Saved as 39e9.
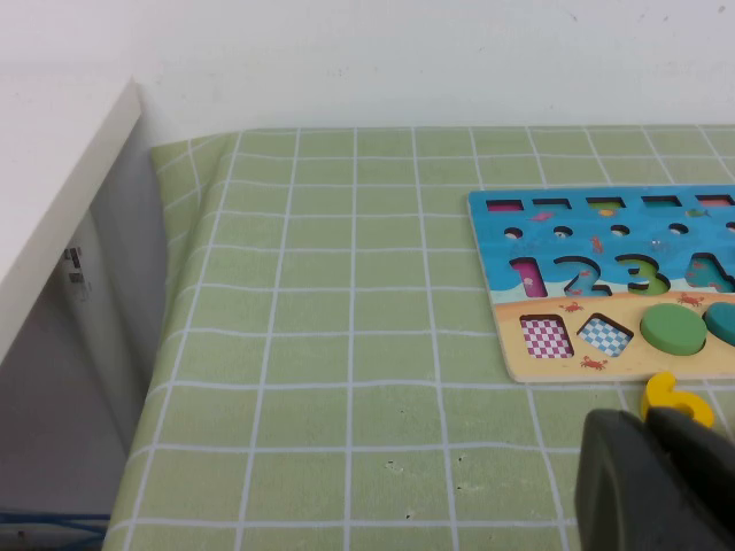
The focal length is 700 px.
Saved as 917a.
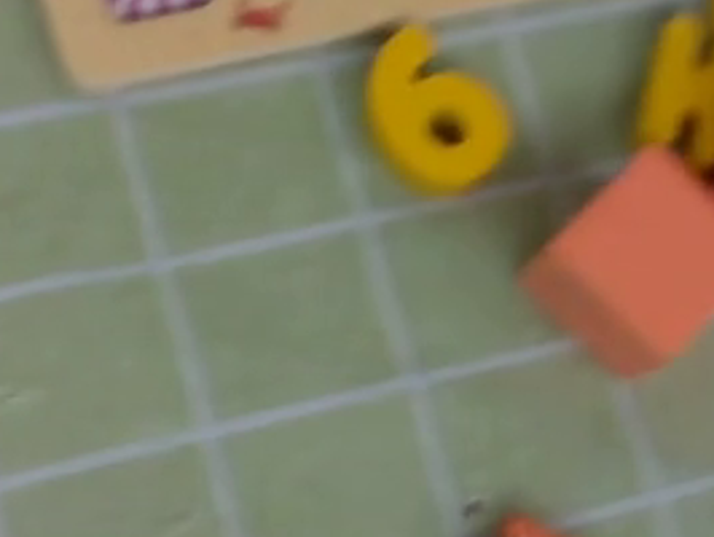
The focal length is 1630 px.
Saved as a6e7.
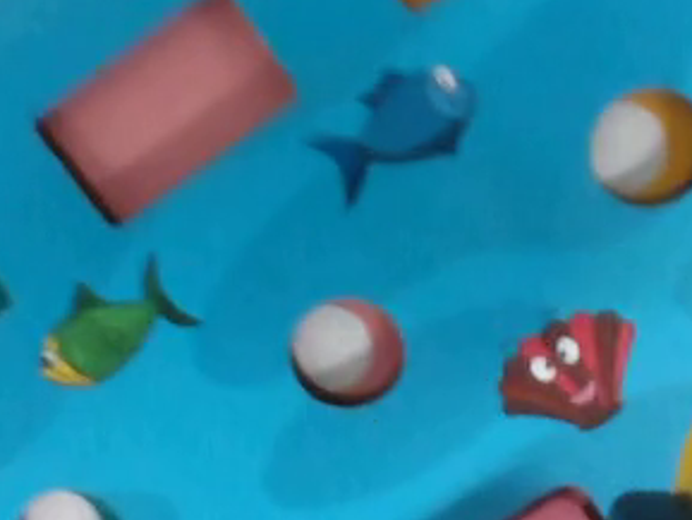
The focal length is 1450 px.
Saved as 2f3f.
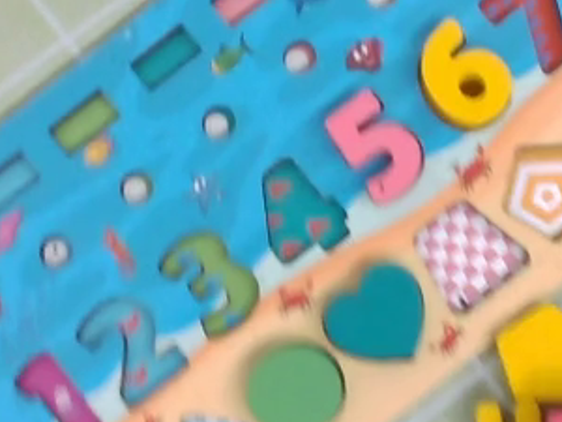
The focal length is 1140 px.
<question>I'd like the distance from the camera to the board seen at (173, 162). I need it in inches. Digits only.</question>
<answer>17.5</answer>
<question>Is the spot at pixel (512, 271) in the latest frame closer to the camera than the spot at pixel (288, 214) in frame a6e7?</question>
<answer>no</answer>
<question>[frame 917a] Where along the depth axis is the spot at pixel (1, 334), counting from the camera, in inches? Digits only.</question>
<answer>14.5</answer>
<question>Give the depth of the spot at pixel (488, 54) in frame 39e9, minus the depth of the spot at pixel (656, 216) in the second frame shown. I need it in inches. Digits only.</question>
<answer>9.1</answer>
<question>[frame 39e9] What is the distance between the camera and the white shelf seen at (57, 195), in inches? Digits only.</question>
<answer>18.2</answer>
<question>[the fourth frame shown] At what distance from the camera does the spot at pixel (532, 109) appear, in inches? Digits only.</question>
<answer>16.9</answer>
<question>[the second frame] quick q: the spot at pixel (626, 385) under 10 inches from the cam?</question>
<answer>no</answer>
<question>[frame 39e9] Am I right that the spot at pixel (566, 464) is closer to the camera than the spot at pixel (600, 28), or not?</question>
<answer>yes</answer>
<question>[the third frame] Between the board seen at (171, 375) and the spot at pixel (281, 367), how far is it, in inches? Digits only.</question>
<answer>0.4</answer>
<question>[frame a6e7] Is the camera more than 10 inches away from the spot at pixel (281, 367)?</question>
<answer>no</answer>
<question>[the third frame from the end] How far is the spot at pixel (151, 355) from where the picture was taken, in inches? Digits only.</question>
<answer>14.6</answer>
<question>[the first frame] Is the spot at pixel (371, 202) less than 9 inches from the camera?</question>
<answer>no</answer>
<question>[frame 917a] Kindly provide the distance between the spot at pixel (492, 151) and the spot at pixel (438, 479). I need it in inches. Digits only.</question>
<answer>3.1</answer>
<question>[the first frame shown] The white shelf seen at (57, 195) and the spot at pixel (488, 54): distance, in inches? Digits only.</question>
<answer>14.0</answer>
